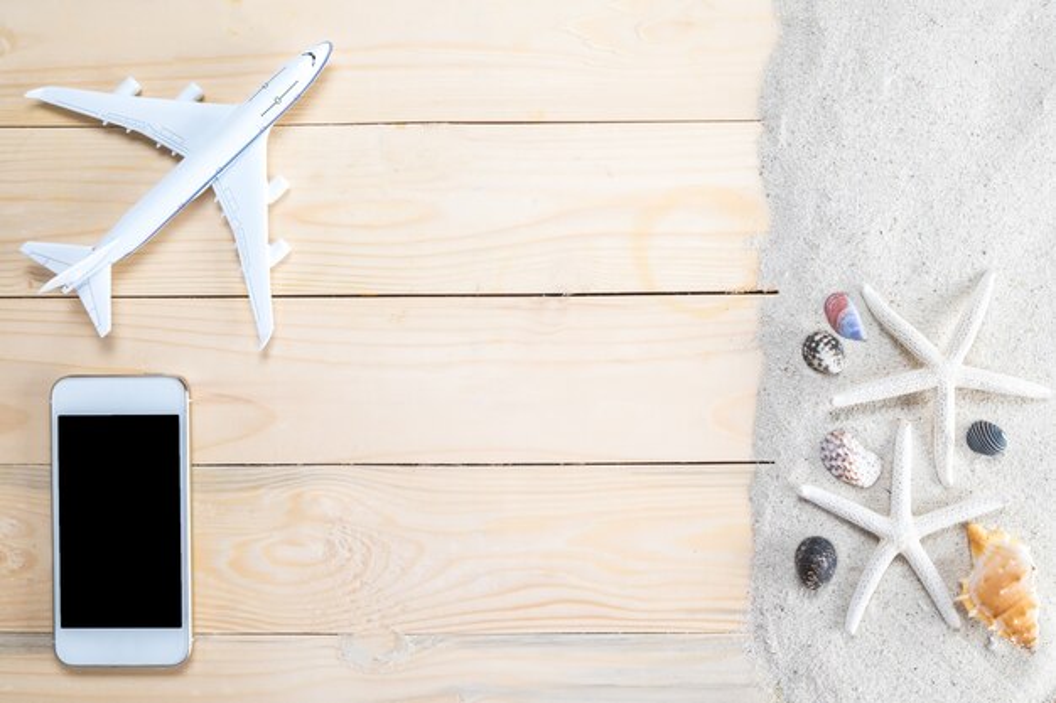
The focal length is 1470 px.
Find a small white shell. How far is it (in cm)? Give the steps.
Location: (851, 459)
Opposite edges: (824, 439), (876, 479)
Size in pixels = sqrt((876 - 824)^2 + (479 - 439)^2) = 66 px
Physical size: about 3.2 cm
Depth = focal length * physical size / size in pixels = 1470 * 3.2 / 66 = 71.3 cm
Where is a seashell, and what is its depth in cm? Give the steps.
Location: (1001, 585)
Opposite edges: (980, 526), (1021, 646)
Size in pixels = sqrt((1021 - 980)^2 + (646 - 526)^2) = 127 px
Physical size: about 5.9 cm
Depth = focal length * physical size / size in pixels = 1470 * 5.9 / 127 = 68.3 cm
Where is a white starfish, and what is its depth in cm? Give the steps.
Location: (938, 371)
Opposite edges: (862, 295), (1048, 397)
Size in pixels = sqrt((1048 - 862)^2 + (397 - 295)^2) = 212 px
Physical size: about 10.0 cm
Depth = focal length * physical size / size in pixels = 1470 * 10.0 / 212 = 69.3 cm
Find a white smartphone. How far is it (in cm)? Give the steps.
Location: (122, 518)
Opposite edges: (118, 376), (125, 663)
Size in pixels = sqrt((125 - 118)^2 + (663 - 376)^2) = 287 px
Physical size: about 13.8 cm
Depth = focal length * physical size / size in pixels = 1470 * 13.8 / 287 = 70.7 cm
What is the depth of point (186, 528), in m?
0.710
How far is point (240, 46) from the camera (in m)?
0.718
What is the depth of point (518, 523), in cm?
71.8
